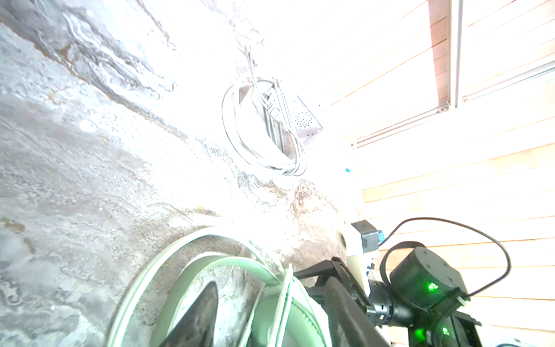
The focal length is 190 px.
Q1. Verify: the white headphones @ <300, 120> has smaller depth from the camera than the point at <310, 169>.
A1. Yep.

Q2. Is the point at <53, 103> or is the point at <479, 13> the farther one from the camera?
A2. The point at <479, 13>.

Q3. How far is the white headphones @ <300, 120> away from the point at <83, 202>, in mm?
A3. 353 millimeters.

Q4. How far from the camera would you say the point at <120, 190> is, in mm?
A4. 172 millimeters.

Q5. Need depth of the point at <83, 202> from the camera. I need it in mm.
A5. 152 millimeters.

